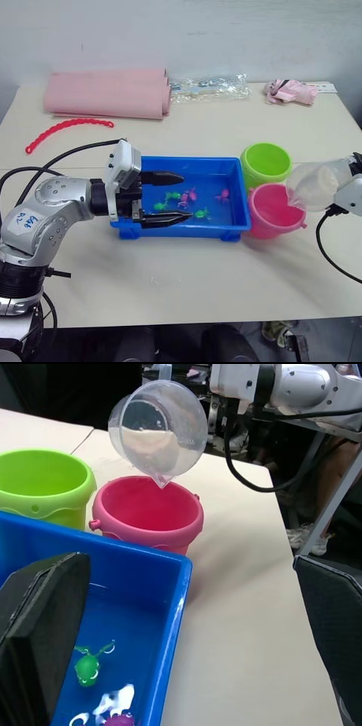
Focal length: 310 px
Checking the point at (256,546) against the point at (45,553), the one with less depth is the point at (45,553).
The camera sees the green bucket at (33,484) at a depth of 34.4 centimeters.
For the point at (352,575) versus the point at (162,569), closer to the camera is the point at (352,575).
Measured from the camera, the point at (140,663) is 24.0 centimeters away.
